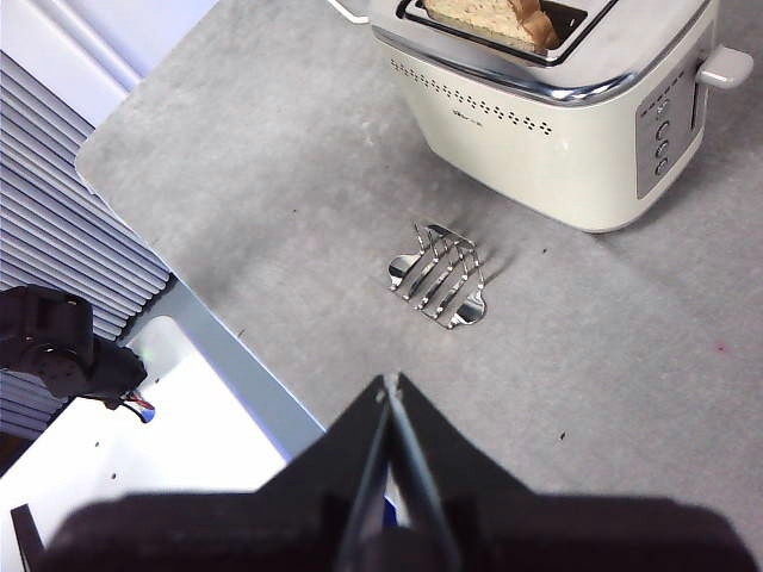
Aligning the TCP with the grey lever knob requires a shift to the right.
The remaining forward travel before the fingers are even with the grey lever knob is 10.6 in.
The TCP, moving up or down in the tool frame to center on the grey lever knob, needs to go 3.0 in up.
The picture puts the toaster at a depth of 13.8 in.
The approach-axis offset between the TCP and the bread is 11.5 in.
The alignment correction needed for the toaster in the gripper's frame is 4.9 in right and 1.5 in up.
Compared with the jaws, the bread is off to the right.
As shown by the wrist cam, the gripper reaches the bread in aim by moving up.
